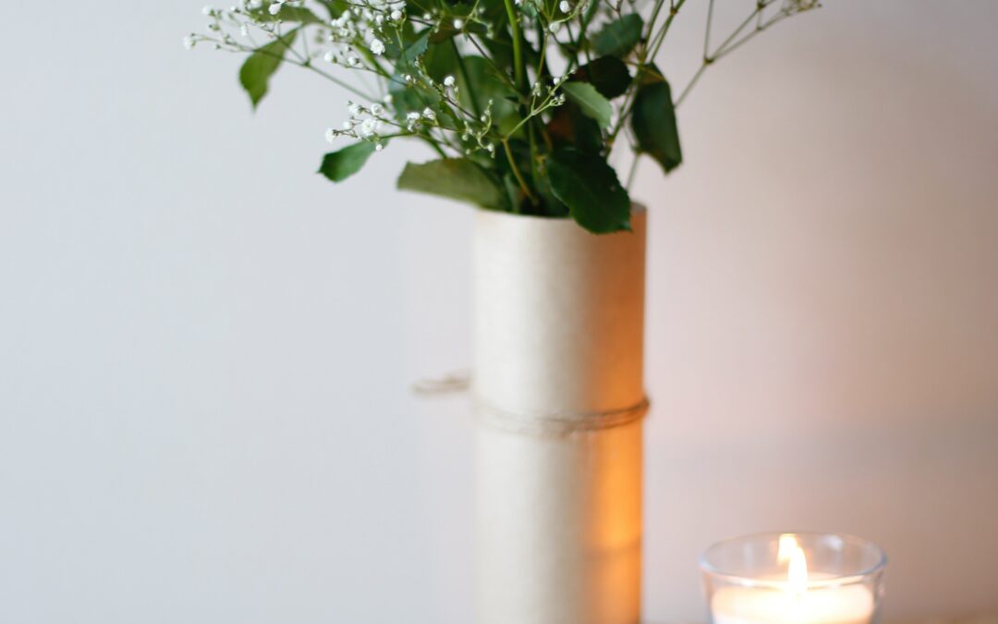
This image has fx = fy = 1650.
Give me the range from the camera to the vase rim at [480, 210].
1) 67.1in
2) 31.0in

2

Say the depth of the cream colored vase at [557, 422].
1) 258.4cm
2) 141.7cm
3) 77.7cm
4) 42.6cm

3

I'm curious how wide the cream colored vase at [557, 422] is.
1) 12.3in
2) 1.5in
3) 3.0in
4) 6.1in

3

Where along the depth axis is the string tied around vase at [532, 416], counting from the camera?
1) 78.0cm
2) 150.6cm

1

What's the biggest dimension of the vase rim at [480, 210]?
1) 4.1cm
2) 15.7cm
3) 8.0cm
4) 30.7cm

3

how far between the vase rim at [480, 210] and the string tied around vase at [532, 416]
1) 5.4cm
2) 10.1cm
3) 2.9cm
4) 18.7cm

2

